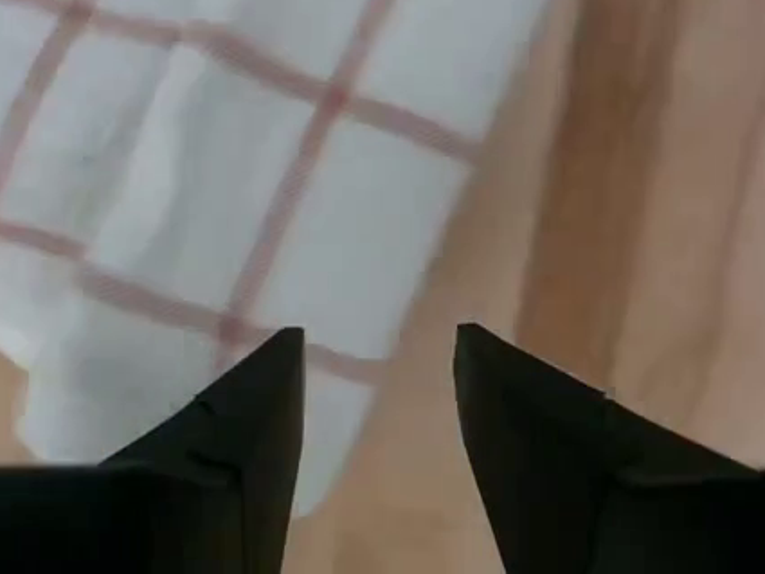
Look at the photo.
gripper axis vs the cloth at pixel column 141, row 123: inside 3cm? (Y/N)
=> N
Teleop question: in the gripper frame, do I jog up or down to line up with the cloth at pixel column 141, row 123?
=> up
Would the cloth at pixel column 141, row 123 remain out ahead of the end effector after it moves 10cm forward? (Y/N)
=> N
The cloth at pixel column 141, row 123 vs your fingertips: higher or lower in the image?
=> higher
